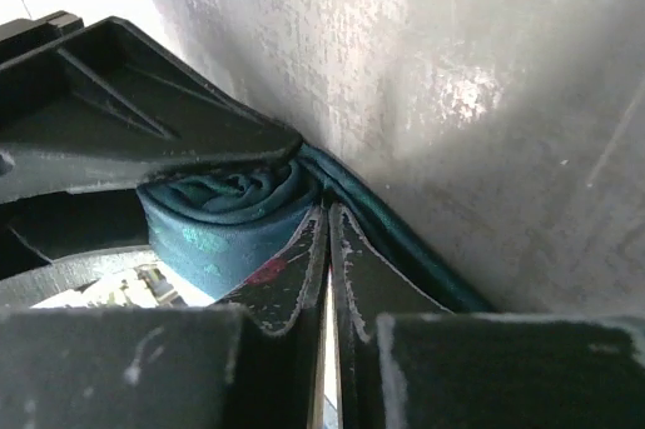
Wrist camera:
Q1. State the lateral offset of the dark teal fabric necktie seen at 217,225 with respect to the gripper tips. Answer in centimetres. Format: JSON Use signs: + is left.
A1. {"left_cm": 3.2}

